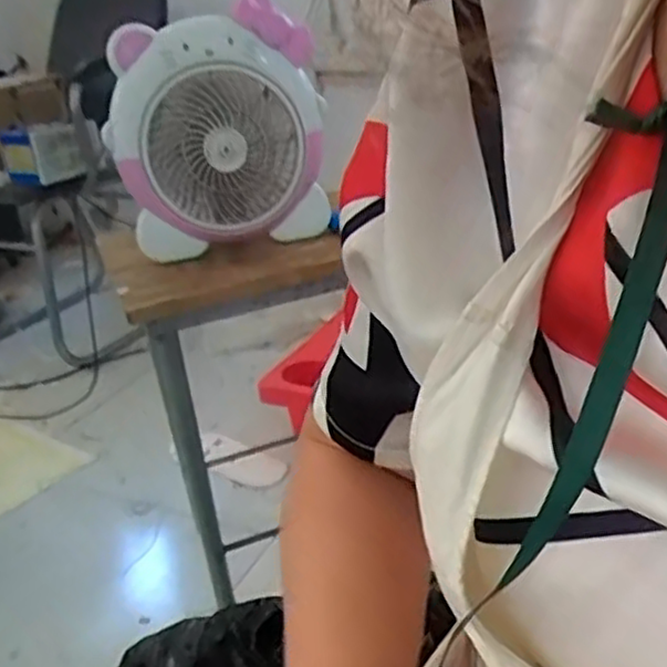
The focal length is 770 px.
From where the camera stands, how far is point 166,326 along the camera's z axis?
0.86m

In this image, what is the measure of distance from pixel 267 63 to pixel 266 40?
25 mm

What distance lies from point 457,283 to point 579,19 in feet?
0.28

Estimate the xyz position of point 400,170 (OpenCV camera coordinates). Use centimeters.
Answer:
(2.2, -5.3, 25.3)

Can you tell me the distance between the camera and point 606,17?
20.8cm

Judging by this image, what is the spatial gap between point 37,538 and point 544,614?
122.0cm

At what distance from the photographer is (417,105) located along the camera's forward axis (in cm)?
24.7

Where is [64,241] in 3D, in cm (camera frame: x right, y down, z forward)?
(-87.0, -29.7, 251.9)

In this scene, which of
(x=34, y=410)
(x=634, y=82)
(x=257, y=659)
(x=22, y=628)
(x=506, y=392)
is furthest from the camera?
(x=34, y=410)

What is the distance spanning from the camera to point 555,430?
21.9 centimetres

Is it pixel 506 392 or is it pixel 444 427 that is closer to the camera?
pixel 506 392

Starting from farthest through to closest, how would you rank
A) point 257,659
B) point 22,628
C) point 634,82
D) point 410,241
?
1. point 22,628
2. point 257,659
3. point 410,241
4. point 634,82

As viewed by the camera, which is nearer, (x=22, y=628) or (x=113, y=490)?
(x=22, y=628)

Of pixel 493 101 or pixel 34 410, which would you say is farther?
pixel 34 410

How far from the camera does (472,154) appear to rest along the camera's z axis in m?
0.25

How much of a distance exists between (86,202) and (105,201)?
18.0cm

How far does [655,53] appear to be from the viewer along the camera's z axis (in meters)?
0.20

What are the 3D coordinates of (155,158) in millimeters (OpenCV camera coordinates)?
(-205, -201, 895)

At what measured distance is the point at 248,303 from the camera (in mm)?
869

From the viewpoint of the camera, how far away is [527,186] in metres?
0.23

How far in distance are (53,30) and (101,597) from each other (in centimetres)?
167.9

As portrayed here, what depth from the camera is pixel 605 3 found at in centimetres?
20.8

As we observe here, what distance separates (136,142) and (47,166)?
2.790 feet
